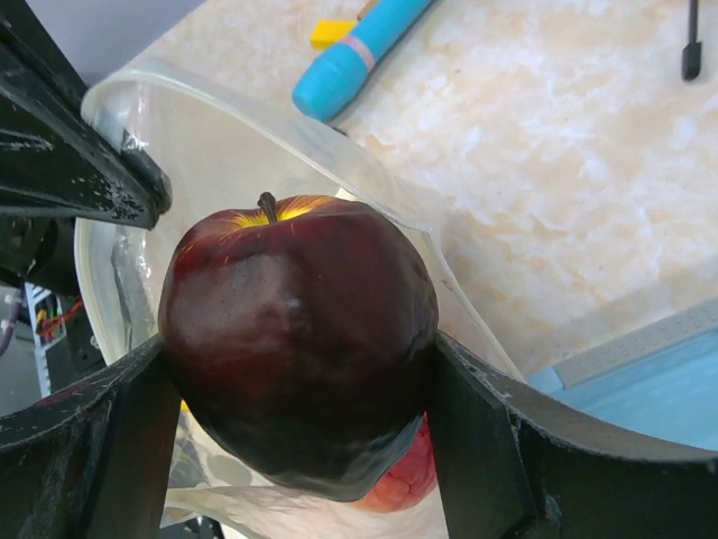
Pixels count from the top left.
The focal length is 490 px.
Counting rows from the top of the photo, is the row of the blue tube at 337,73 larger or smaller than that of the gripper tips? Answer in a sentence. The row number is smaller for the blue tube at 337,73.
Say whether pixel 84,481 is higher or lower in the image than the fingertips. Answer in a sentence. Pixel 84,481 is lower in the image.
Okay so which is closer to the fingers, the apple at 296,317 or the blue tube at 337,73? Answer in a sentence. The apple is the closer one.
